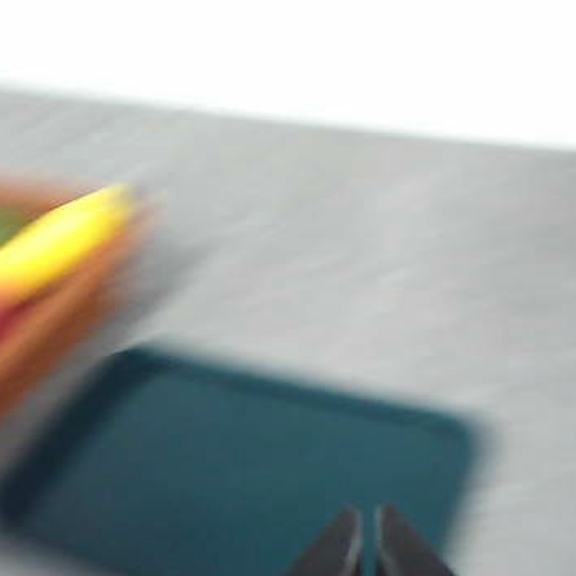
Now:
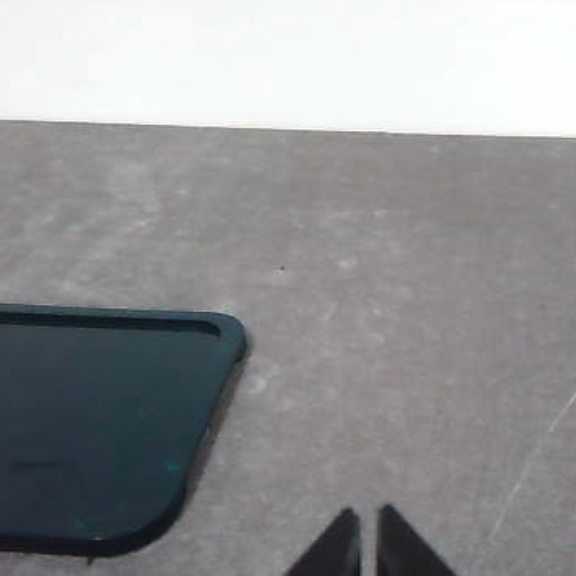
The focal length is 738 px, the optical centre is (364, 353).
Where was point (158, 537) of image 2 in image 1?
out of view
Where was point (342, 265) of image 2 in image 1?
[570, 352]
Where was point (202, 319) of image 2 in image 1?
[443, 413]
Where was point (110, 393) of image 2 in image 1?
[368, 487]
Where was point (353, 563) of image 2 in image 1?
on the gripper
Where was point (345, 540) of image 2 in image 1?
on the gripper
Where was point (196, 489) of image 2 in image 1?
out of view
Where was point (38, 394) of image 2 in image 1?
[313, 478]
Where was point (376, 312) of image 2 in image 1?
out of view
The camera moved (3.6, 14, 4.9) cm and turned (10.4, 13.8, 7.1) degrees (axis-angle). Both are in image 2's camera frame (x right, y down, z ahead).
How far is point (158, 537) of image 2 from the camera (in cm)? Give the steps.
In image 1: out of view, so can't triangulate
Depth ~ 28.0 cm
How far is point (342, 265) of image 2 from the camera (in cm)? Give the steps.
In image 1: (570, 352)
Lens distortion: small
Without the rotation = (570, 352) rotated by (-10.4, -13.8, -7.1) degrees = (395, 471)
Parallax in y = 471 - 265 = 206 px
Pixels from centre = 471 - 353 = 118 px
Depth = (focal length * move down - pixels from centre * move ahead) / parallax = (738 * 14 - 118 * 4.9) / 206 = (10332 - 578.2) / 206 = 9753.8 / 206 = 47.3 cm
